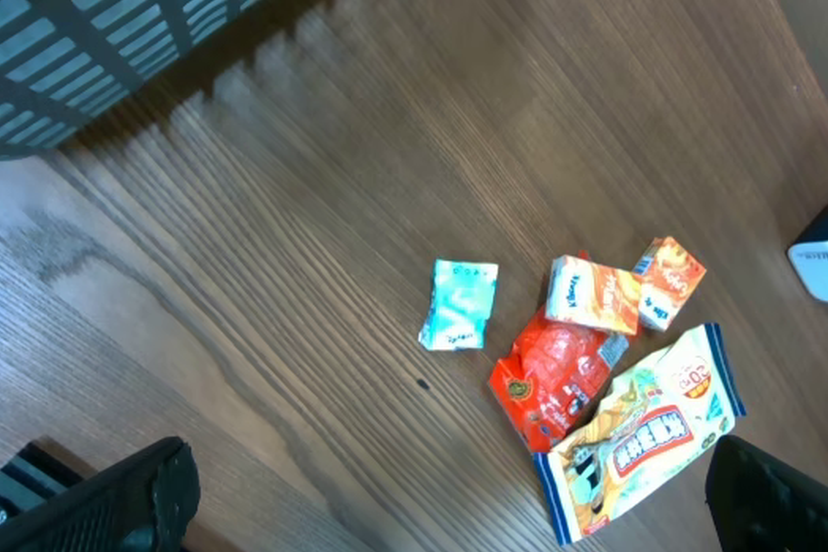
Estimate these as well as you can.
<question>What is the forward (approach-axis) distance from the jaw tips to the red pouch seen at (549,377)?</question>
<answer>The red pouch seen at (549,377) is 28.1 cm ahead.</answer>
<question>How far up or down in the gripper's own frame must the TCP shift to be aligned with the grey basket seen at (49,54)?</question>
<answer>The up/down offset of the grey basket seen at (49,54) from the tool axis, in the gripper's frame, is 6.5 cm up.</answer>
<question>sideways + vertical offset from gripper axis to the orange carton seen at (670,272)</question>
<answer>The alignment correction needed for the orange carton seen at (670,272) in gripper coordinates is 19.9 cm to the right and 12.5 cm down.</answer>
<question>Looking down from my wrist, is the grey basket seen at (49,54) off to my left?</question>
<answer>Yes.</answer>
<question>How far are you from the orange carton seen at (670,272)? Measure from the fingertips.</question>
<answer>It measures 42.6 cm.</answer>
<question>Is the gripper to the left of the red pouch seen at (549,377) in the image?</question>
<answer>Yes.</answer>
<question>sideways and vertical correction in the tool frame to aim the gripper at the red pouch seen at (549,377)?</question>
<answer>In the tool frame, pointing the fingers straight at the red pouch seen at (549,377) calls for a shift of 8.1 cm to the right and 18.7 cm down.</answer>
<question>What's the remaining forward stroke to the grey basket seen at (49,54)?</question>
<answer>15.2 cm from the fingertips.</answer>
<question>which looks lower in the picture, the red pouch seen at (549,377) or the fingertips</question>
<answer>The fingertips are lower in the picture.</answer>
